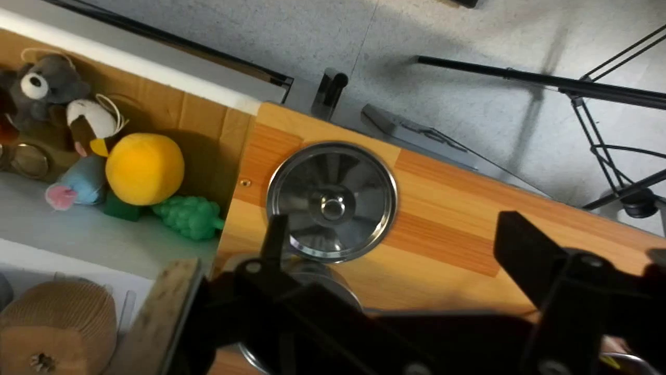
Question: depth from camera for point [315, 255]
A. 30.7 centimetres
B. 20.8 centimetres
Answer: A. 30.7 centimetres

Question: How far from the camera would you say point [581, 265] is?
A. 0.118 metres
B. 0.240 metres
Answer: A. 0.118 metres

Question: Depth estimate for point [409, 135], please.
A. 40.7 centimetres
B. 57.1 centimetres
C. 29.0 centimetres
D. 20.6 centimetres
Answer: A. 40.7 centimetres

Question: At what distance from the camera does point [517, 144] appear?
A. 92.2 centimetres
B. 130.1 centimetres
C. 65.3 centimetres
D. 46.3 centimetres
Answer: A. 92.2 centimetres

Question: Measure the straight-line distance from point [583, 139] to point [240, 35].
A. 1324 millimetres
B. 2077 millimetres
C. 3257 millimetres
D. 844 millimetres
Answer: D. 844 millimetres

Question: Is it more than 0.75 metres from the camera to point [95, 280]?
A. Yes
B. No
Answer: B. No

